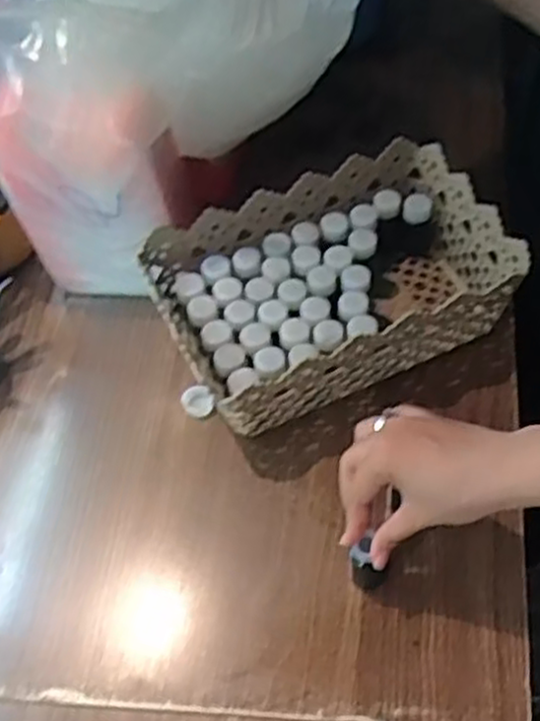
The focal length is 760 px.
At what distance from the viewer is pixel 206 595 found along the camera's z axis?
0.577 meters

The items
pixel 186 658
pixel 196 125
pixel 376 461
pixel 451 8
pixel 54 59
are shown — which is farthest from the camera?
pixel 451 8

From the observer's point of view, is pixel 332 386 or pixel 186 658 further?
pixel 332 386

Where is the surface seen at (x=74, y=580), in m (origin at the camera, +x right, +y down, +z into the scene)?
(-0.155, 0.176, 0.601)

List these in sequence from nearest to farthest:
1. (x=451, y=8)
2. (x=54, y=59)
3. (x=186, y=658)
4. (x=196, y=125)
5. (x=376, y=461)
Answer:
(x=376, y=461) < (x=186, y=658) < (x=54, y=59) < (x=196, y=125) < (x=451, y=8)

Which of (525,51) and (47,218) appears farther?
(525,51)

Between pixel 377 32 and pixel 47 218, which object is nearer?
pixel 47 218

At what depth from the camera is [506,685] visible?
0.508m

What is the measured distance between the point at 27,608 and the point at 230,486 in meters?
0.185

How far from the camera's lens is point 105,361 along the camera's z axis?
2.390ft

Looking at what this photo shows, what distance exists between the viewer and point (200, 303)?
687 millimetres

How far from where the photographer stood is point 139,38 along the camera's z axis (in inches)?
24.05

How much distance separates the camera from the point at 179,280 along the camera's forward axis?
72.4 centimetres

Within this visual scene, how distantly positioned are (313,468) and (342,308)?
14.4 cm

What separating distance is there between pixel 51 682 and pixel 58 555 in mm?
103

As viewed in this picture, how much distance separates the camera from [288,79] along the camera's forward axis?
0.715 metres

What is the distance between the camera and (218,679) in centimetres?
53.5

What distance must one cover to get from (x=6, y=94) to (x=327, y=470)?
14.95 inches

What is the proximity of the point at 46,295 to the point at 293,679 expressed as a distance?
0.454 meters

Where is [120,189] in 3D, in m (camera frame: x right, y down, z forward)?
(-0.121, -0.136, 0.674)

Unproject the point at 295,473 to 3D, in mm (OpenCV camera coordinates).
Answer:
(22, 97, 637)

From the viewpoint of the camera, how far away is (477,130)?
37.66 inches

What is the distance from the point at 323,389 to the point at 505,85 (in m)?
0.461
